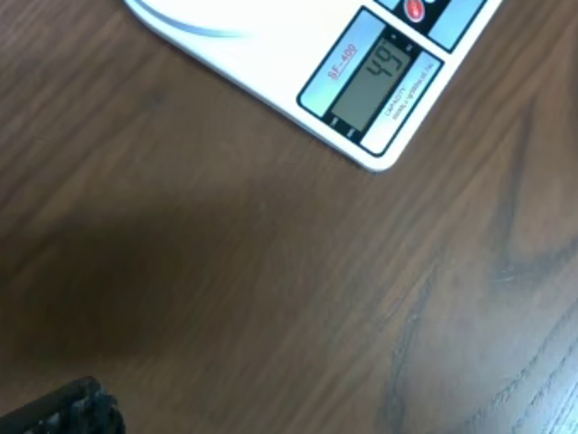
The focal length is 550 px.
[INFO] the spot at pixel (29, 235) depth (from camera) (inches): 12.8
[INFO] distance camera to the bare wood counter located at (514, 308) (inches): 11.2
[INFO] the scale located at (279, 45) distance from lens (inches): 11.9
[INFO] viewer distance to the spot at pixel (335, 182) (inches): 12.2
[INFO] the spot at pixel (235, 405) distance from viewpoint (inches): 11.6
